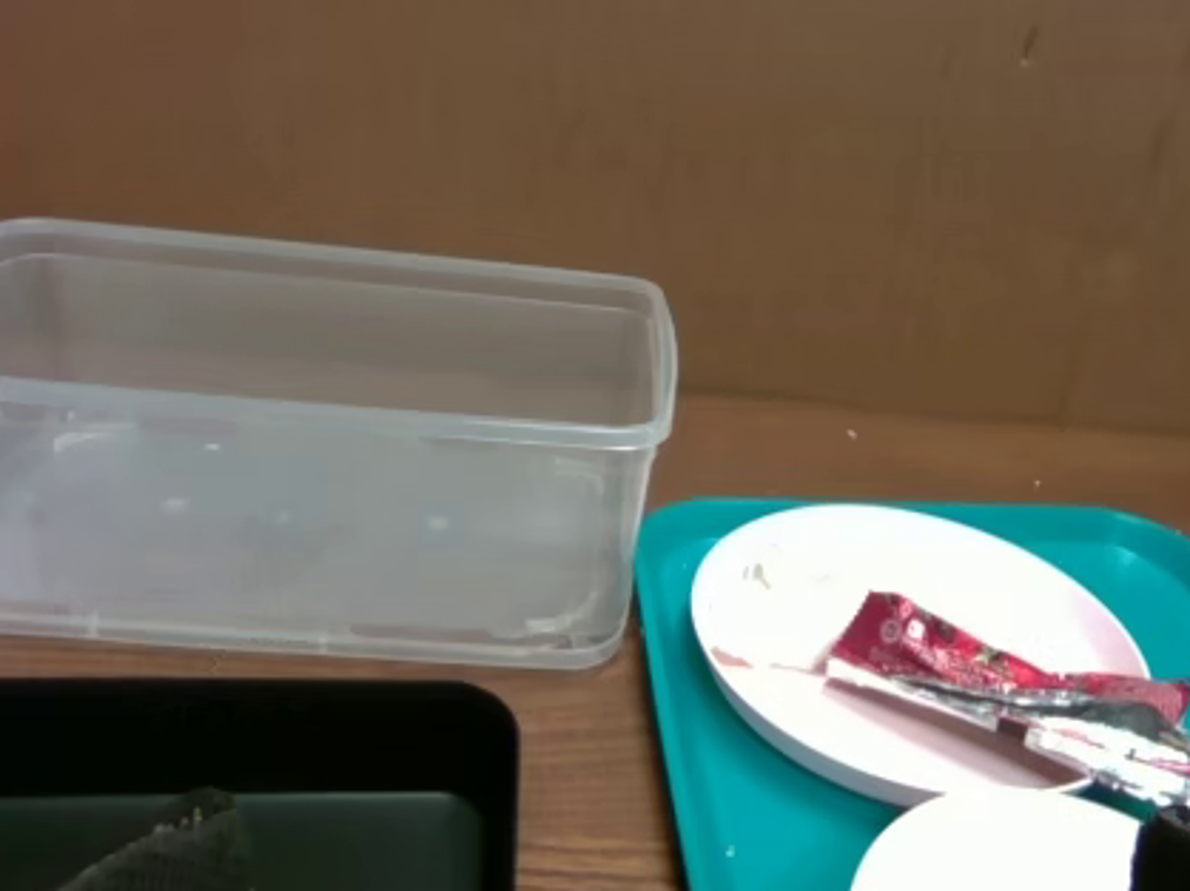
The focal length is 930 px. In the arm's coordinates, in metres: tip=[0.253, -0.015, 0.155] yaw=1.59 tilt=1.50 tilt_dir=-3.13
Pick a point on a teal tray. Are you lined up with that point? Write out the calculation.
Teal tray: at (778, 829)
Spot straight below the gripper: below the picture
Offset right in the picture ≈ 0.051 m
Offset up in the picture ≈ 0.146 m
Picture right, in the arm's axes = (cos(yaw), sin(yaw)) = (cos(1.59), sin(1.59)) = (-0.019, 1.000)
Picture up, in the arm's axes = (-sin(yaw), cos(yaw)) = (-1.000, -0.019)
Move = offset right · picture right + offset up · picture up = 0.051 · (-0.019, 1.000) + 0.146 · (-1.000, -0.019) = (-0.147, 0.048) m
Goal = tip + move = (0.253, -0.015) + (-0.147, 0.048) = (0.106, 0.033) m
Length of the move = √((-0.147)² + 0.048²) = 0.155 m
Lined up (within 0.02 m)? 0.155 ≥ 0.02, so no
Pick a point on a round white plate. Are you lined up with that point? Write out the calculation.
Round white plate: at (790, 573)
Spot straight below the gripper: below the picture
Offset right in the picture ≈ 0.064 m
Offset up in the picture ≈ 0.284 m
Picture right, in the arm's axes = (cos(yaw), sin(yaw)) = (cos(1.59), sin(1.59)) = (-0.019, 1.000)
Picture up, in the arm's axes = (-sin(yaw), cos(yaw)) = (-1.000, -0.019)
Move = offset right · picture right + offset up · picture up = 0.064 · (-0.019, 1.000) + 0.284 · (-1.000, -0.019) = (-0.285, 0.059) m
Goal = tip + move = (0.253, -0.015) + (-0.285, 0.059) = (-0.032, 0.044) m
Length of the move = √((-0.285)² + 0.059²) = 0.291 m
Lined up (within 0.02 m)? 0.291 ≥ 0.02, so no
